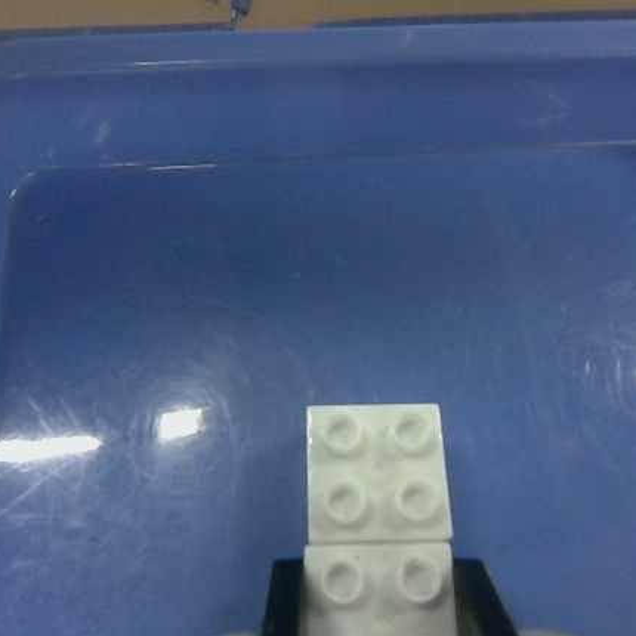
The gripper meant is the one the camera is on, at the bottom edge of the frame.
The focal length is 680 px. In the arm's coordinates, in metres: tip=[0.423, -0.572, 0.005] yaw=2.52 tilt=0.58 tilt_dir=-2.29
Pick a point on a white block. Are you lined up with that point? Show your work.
White block: at (377, 488)
Going straight down, the gripper lands at: (379, 607)
Offset right in the image: about 0.000 m
Offset up in the image: about 0.023 m
Image right, in the arm's axes = (cos(yaw), sin(yaw)) = (cos(2.52), sin(2.52)) = (-0.813, 0.582)
Image up, in the arm's axes = (-sin(yaw), cos(yaw)) = (-0.582, -0.813)
Move = offset right * image right + offset up * image up = 0.000 * (-0.813, 0.582) + 0.023 * (-0.582, -0.813) = (-0.013, -0.019) m
Goal = tip + move = (0.423, -0.572) + (-0.013, -0.019) = (0.410, -0.591) m
Distance to move = sqrt((-0.013)^2 + (-0.019)^2) = 0.023 m
Lined up (within 0.02 m)? 0.023 >= 0.02, so no
